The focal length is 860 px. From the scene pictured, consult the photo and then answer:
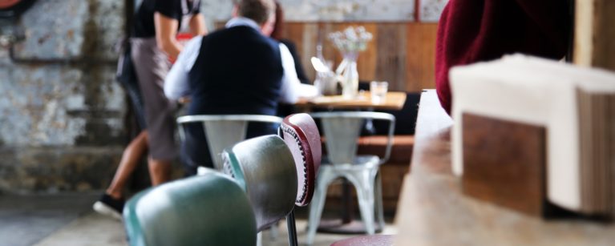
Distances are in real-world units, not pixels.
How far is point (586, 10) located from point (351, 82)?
11.4 ft

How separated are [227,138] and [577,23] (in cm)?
266

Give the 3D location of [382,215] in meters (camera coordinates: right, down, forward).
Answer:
(0.42, 0.52, 4.83)

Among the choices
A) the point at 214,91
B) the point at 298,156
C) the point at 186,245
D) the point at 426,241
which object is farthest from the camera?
the point at 214,91

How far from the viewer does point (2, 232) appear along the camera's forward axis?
15.1ft

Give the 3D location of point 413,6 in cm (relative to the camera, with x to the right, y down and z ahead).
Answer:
(71, -78, 575)

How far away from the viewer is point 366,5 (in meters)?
5.80

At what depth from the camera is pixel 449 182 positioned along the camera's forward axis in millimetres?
1044

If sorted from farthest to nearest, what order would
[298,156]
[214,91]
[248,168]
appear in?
1. [214,91]
2. [298,156]
3. [248,168]

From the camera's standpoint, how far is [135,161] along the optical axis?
5.11m

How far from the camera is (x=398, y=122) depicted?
18.0ft

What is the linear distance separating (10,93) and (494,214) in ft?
18.2

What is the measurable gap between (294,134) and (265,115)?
173 cm

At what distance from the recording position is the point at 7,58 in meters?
5.91

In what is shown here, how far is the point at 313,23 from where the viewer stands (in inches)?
223

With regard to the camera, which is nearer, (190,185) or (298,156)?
(190,185)

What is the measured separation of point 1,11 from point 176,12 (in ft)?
6.01

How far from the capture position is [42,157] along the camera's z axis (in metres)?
5.91

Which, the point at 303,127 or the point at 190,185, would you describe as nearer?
the point at 190,185

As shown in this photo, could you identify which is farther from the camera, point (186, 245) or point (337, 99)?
point (337, 99)

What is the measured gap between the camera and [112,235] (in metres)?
4.62

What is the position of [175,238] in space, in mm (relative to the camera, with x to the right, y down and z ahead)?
(-179, 157, 1160)

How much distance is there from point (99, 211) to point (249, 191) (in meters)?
3.65
